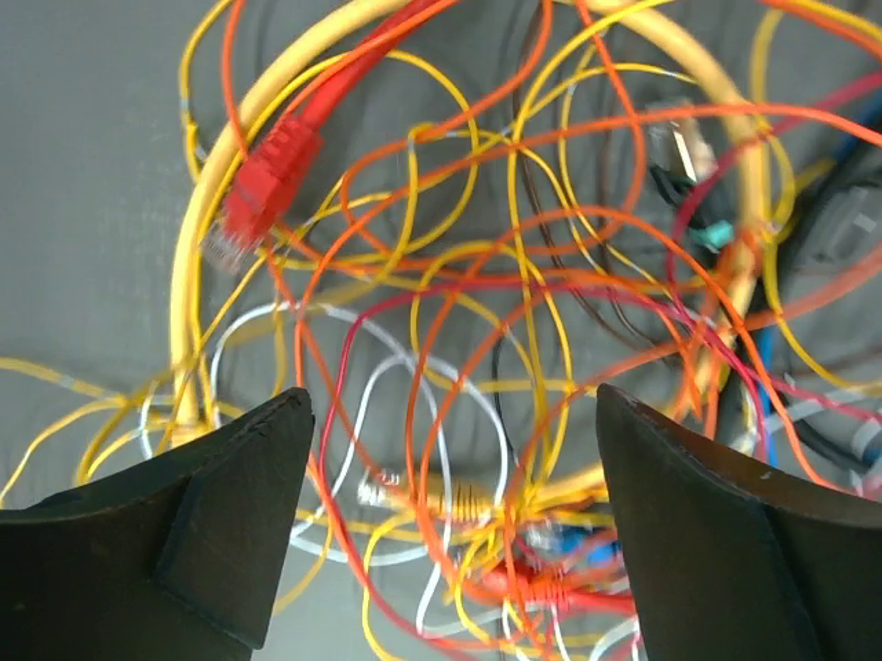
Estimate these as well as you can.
If this image were projected onto a thin screen and watched from behind the screen, would the yellow plug at (469, 504) appear to the right or left of the red plug at (262, 172)?
Answer: left
Hit the red plug at (262, 172) sideways toward the farthest side edge of the frame. Which way is that, right or left?
Answer: right
